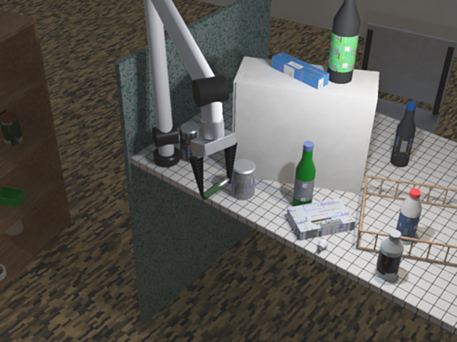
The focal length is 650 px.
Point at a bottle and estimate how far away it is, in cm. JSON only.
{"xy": [390, 256], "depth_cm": 172.2}
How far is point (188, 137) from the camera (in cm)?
212.1
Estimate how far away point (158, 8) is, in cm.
177.8
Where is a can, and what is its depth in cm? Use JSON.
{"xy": [186, 137], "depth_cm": 212.5}
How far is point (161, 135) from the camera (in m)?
2.094
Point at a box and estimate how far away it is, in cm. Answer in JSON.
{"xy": [300, 70], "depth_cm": 191.4}
